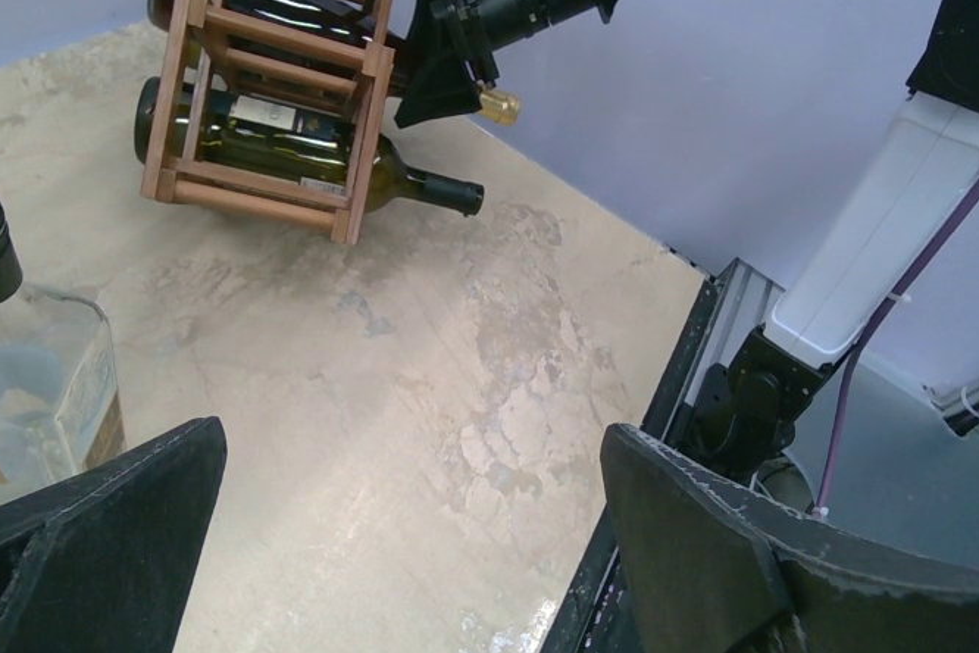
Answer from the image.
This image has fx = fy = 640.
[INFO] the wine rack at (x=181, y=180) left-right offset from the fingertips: Left 6.0 inches.
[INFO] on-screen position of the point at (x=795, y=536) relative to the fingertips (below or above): Below.
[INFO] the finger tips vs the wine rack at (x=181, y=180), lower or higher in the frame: Lower.
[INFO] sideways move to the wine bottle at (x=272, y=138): Left 4.9 inches.
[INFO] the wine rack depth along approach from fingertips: 9.5 inches.
